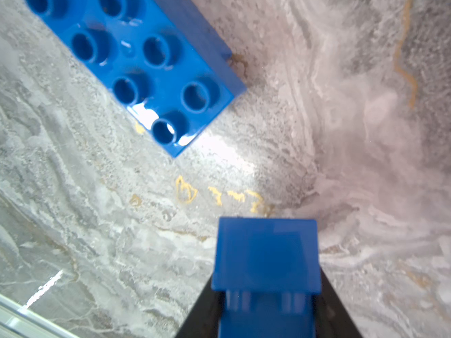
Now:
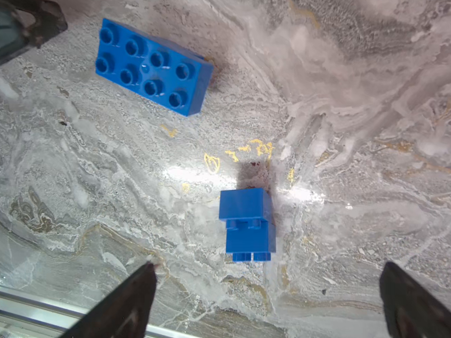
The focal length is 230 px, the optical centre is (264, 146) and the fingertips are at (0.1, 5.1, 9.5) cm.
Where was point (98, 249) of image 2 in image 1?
out of view
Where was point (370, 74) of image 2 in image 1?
[438, 194]
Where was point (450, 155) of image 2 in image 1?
out of view
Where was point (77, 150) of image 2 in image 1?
out of view
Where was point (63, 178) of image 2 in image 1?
out of view
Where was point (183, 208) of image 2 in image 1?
[123, 222]
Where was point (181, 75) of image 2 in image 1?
[192, 103]
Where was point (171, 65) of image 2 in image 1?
[179, 67]
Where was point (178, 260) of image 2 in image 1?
[96, 270]
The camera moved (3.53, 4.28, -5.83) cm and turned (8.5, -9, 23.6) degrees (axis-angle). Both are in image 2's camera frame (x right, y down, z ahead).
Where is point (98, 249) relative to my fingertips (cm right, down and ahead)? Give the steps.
In image 1: out of view, so can't triangulate
Depth ≈ 23.6 cm
Right of the camera ≈ -17.1 cm
Down from the camera ≈ 10.0 cm
Offset = (right, down, depth) − fingertips = (-17.1, 10.0, 23.6) − (0.1, 5.1, 9.5) = (-17.2, 4.9, 14.1) cm
Between the fingers? no
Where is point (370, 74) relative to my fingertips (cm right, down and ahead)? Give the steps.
In image 1: (438, 194)
Lens distortion: small
With the camera's turn undone = (438, 194) rotated by (-8.5, 9, -23.6) degrees = (520, 144)
Parallax in x = 520 − 370 = 150 px
Pixels from centre = 520 − 264 = 256 px
Depth = (focal length × move right − pixels from centre × move ahead) / parallax = (230 × 3.53 − 256 × (-5.83)) / 150 = (811.9 − (-1492.48)) / 150 = 2304.38 / 150 = 15.4 cm
Right of the camera ≈ 7.0 cm
Down from the camera ≈ -4.4 cm
Offset = (right, down, depth) − fingertips = (7.0, -4.4, 15.4) − (0.1, 5.1, 9.5) = (6.9, -9.5, 5.9) cm
Between the fingers? no
